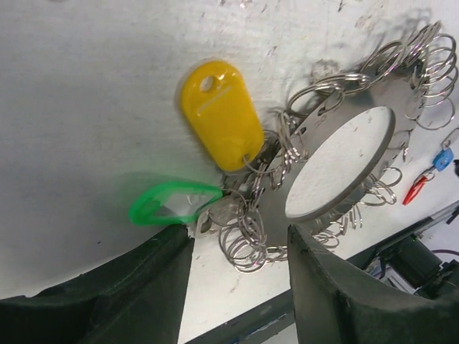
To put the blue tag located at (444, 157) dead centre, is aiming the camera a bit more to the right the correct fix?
Yes

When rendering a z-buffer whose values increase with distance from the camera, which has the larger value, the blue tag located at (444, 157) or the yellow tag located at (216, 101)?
The blue tag

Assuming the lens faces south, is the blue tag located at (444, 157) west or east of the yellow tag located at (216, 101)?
West

